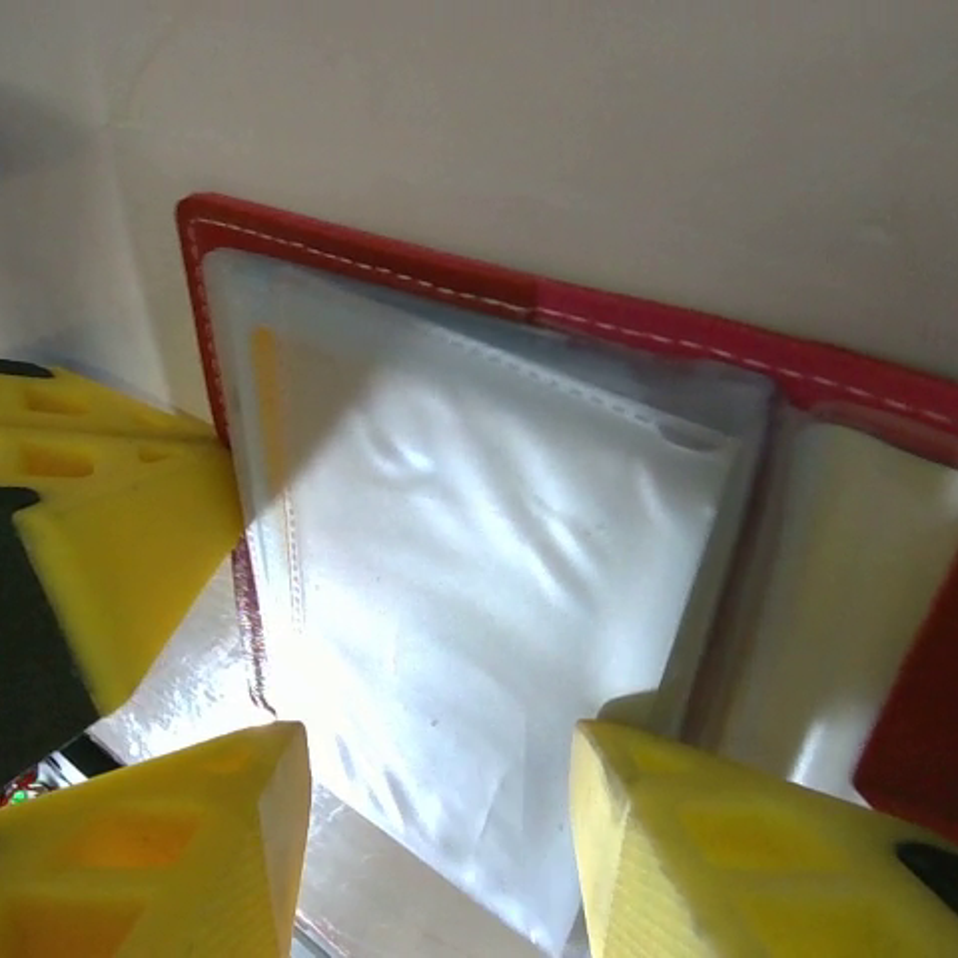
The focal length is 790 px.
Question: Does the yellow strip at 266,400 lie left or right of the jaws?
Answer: left

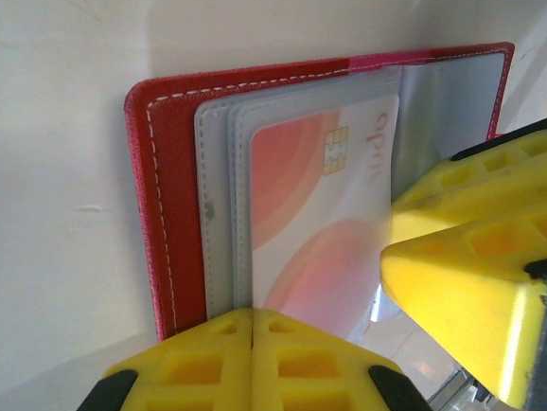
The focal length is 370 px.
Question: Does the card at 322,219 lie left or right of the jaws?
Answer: right

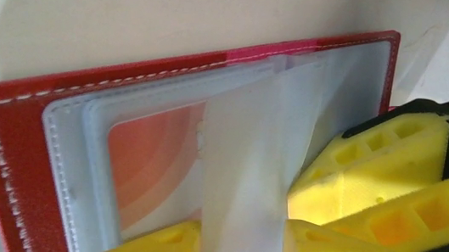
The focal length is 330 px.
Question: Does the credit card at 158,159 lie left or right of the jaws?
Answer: left

